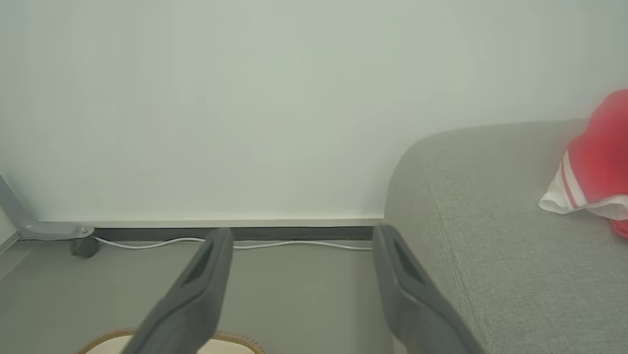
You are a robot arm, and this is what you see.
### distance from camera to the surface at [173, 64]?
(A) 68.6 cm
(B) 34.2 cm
(A) 68.6 cm

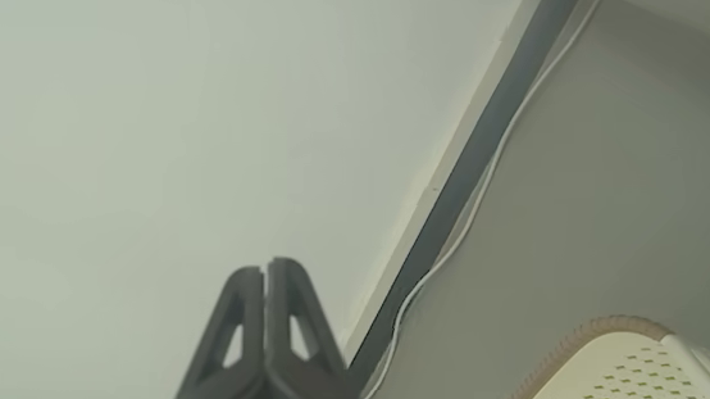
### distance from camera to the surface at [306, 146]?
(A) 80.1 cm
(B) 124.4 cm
(A) 80.1 cm

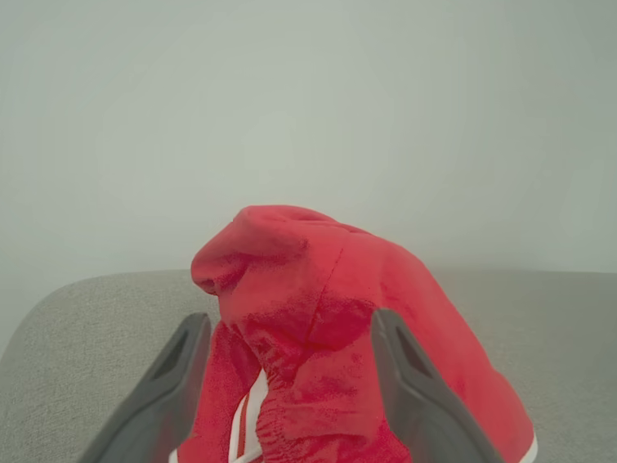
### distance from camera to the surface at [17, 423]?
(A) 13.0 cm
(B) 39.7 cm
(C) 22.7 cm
(C) 22.7 cm

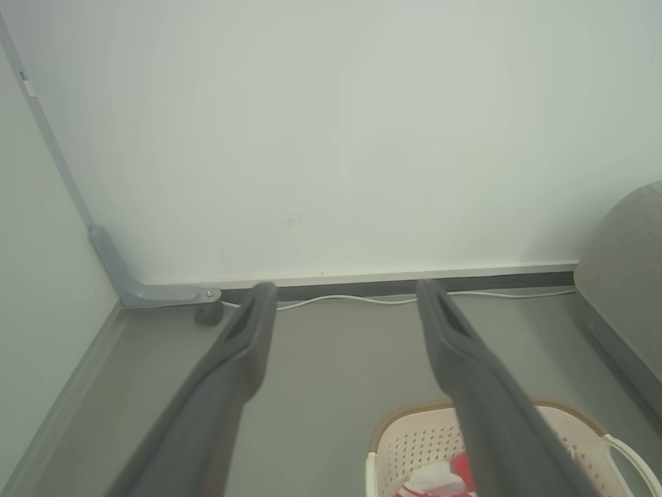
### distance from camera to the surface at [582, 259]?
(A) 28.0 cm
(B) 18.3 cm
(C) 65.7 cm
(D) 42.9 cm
(C) 65.7 cm

